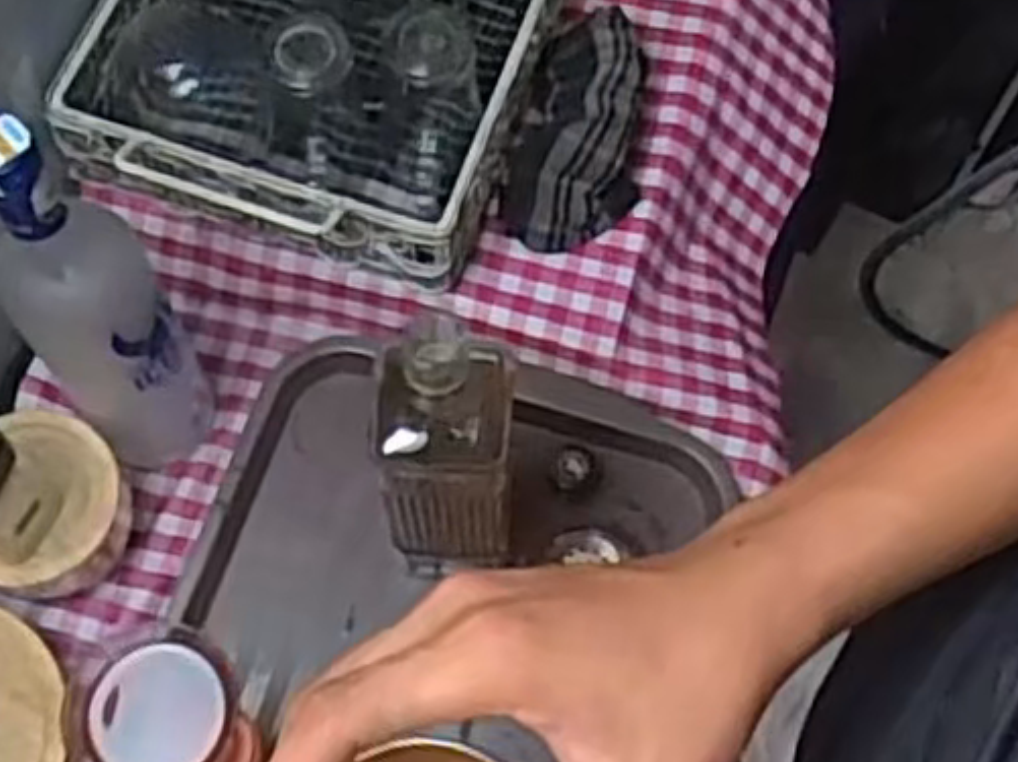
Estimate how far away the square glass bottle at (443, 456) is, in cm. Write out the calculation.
Endpoints: (446, 313), (438, 571)
Real size ~ 13.4 cm
Apparent size = sqrt((446 - 438)**2 + (571 - 313)**2) = 258 px
Focal length ~ 1380 px
Depth = focal length * real size / apparent size = 1380 * 13.4 / 258 = 71.7 cm
